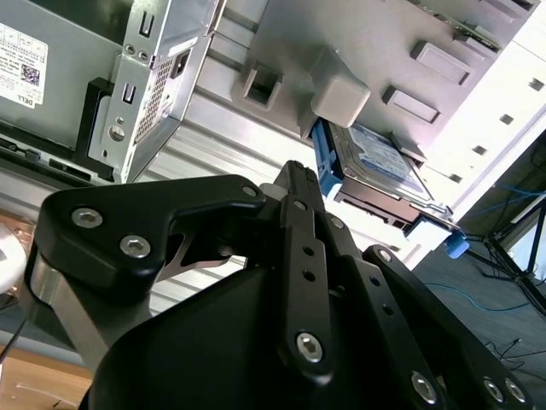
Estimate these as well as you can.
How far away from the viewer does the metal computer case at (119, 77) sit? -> Around 180 millimeters.
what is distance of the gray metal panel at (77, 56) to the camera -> Around 189 millimeters.
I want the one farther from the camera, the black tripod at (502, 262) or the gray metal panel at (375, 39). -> The black tripod.
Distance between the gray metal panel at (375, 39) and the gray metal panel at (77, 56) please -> Around 252 millimeters.
